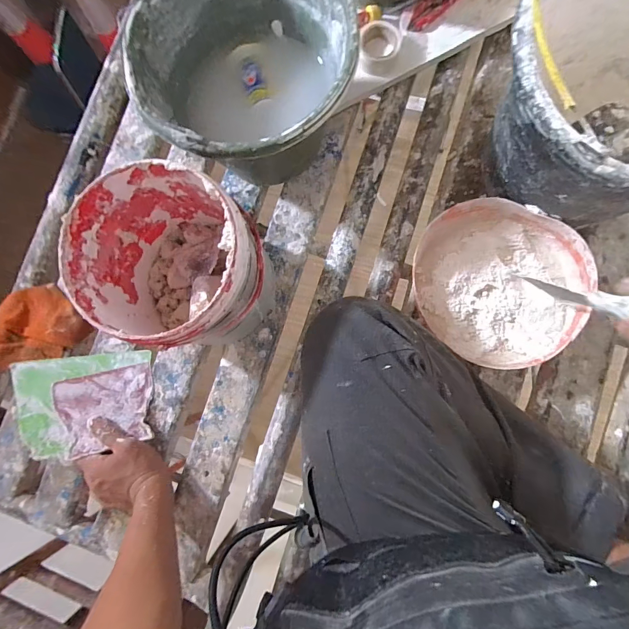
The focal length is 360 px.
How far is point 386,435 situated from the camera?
34.4cm

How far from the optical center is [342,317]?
378mm

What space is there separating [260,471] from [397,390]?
250mm

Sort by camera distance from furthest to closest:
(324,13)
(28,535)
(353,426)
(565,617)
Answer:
1. (28,535)
2. (324,13)
3. (353,426)
4. (565,617)

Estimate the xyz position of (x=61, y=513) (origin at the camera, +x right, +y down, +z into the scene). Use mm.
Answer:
(-354, 279, 509)

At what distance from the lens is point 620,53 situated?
43.5 cm

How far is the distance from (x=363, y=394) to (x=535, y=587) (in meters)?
0.19

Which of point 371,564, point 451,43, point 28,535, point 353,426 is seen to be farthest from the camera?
point 28,535

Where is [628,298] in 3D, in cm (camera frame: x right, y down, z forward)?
(27.1, -1.4, 31.3)

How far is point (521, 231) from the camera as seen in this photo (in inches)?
18.84

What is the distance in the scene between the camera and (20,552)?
25.32 inches

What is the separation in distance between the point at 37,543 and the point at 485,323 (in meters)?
0.86

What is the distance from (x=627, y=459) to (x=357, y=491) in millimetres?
369

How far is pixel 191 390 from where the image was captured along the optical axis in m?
0.52

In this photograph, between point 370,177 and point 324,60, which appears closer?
point 324,60

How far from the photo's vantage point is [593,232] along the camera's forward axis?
49.3cm

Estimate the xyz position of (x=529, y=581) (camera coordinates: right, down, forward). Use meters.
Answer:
(0.122, 0.151, 0.205)

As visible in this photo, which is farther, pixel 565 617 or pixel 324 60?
pixel 324 60

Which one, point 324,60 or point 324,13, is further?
point 324,60

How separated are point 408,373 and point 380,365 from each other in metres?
0.03

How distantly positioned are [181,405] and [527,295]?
1.632 feet

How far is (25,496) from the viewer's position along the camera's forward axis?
0.53m

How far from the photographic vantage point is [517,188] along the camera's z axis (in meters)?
0.43
